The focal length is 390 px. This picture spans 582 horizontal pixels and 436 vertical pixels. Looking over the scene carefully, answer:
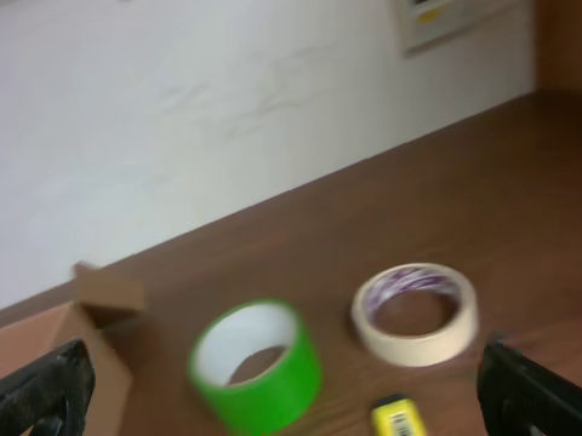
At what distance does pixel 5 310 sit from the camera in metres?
0.598

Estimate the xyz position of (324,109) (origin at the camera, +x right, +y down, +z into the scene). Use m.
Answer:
(0.051, -0.168, 0.610)

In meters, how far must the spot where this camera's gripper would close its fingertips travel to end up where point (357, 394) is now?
0.217

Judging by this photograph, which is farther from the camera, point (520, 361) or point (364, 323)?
point (364, 323)

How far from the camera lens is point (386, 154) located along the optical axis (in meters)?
0.647

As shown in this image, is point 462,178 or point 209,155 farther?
point 209,155

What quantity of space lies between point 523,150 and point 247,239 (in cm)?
38.1

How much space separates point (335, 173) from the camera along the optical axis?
0.644 metres

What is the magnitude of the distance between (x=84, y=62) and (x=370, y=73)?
0.405 metres

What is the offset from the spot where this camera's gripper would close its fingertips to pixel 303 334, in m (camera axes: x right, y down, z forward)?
(0.011, 0.052, 0.195)

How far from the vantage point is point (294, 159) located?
2.069 ft

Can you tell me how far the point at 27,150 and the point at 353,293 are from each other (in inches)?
18.95

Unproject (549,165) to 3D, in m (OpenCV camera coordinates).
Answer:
(0.304, -0.062, 0.461)

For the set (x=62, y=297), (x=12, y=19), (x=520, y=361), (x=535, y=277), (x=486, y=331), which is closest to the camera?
(x=520, y=361)

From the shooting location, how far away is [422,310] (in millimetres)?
332

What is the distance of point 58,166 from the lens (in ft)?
1.814

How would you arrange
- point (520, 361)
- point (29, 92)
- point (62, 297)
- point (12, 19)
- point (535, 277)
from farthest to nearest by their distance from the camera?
point (62, 297), point (29, 92), point (12, 19), point (535, 277), point (520, 361)

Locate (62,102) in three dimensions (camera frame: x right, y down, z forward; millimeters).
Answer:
(-308, -156, 522)

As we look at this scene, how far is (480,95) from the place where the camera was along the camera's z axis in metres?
0.662

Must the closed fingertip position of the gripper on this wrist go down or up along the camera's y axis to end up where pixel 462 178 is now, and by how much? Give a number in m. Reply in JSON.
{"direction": "up", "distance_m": 0.085}

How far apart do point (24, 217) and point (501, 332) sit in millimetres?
619

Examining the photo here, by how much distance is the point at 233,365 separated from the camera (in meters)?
0.338

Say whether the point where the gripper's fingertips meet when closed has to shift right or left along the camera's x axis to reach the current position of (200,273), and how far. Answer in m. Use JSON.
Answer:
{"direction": "left", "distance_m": 0.115}

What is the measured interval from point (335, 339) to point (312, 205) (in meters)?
0.266

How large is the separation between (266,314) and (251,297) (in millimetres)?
101

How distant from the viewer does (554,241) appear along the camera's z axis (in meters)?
0.354

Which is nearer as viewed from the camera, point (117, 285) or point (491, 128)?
point (117, 285)
